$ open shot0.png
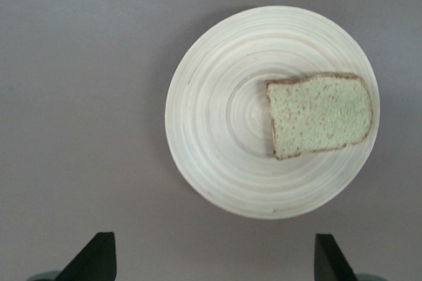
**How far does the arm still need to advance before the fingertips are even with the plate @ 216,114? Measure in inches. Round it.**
About 13 inches.

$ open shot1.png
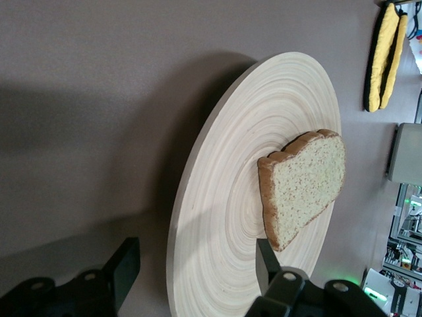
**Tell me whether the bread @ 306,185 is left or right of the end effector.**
Right.

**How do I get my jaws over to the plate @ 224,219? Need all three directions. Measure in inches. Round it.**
1 inch to the right, then 0 inches up, then 3 inches forward.

